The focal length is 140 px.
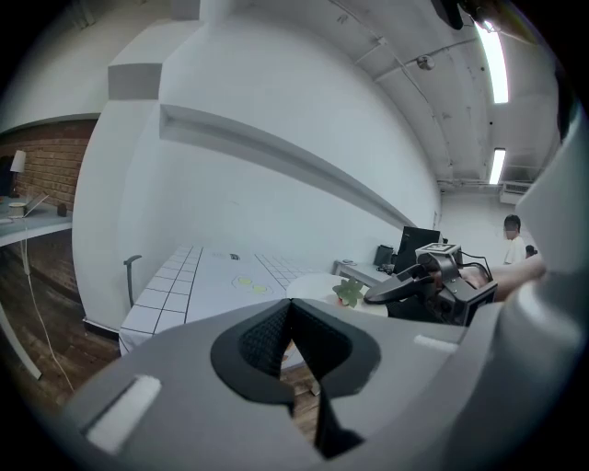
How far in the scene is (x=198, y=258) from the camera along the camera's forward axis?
0.517 m

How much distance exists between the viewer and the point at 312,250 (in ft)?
3.160

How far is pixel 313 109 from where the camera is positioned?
2.094 ft

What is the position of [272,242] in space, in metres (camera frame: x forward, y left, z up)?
(0.829, 0.125, -0.053)

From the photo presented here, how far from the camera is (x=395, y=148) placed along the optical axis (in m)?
1.030

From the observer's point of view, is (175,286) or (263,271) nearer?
(175,286)

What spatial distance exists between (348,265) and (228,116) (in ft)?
4.003

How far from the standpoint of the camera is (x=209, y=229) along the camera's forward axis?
0.666m

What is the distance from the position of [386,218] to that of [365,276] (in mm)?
726

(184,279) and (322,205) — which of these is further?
(322,205)

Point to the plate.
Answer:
[317, 286]

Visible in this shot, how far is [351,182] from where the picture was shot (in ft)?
3.008

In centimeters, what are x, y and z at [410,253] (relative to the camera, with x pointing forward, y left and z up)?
(88.3, -90.8, -15.4)

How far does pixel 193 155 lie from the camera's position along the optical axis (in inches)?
21.92

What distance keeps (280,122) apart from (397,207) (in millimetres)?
1263

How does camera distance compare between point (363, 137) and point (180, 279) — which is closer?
point (180, 279)

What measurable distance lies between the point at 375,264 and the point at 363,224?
0.500m

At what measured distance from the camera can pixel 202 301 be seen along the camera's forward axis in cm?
28.7
